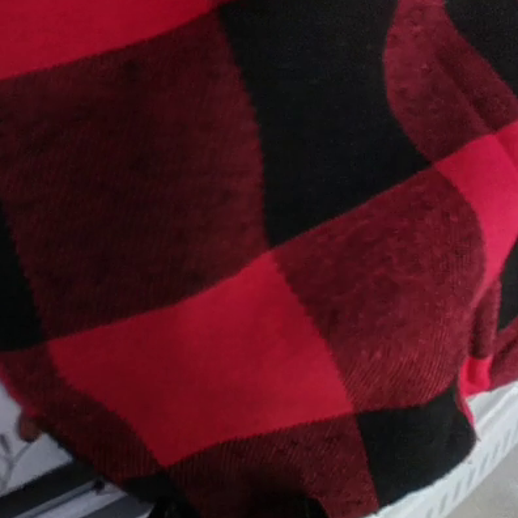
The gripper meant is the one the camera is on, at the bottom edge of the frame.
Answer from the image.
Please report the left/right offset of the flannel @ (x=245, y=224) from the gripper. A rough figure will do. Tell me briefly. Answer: About 1 mm to the right, I think.
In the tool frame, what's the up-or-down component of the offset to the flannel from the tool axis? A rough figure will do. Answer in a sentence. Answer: Nudge it 67 mm up.
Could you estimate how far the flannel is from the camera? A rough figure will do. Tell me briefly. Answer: About 69 mm.
